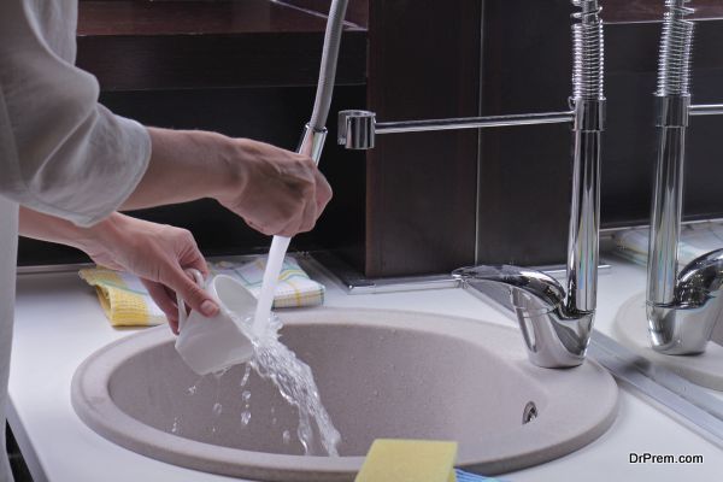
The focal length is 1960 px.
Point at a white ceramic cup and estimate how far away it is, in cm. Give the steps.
Pixel: (217, 329)
Opposite edges: (203, 374), (230, 277)
Span in the image = sqrt((230 - 203)^2 + (374 - 277)^2) = 101 px
Actual span ≈ 9.5 cm
Distance = focal length * actual span / span in the image = 1960 * 9.5 / 101 = 184.4 cm
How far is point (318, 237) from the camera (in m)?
2.47
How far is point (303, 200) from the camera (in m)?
1.65
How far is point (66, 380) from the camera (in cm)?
198.8
